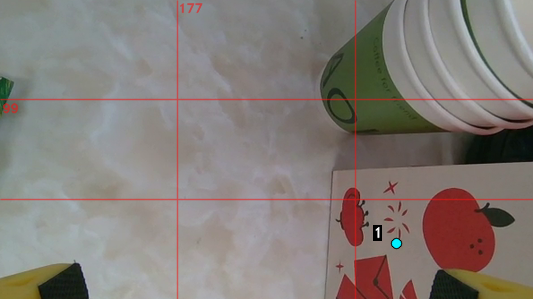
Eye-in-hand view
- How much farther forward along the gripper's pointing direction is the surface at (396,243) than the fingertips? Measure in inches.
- The remaining forward travel before the fingers are even with the surface at (396,243) is 3.2 inches.
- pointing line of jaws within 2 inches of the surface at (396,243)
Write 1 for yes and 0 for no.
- 0
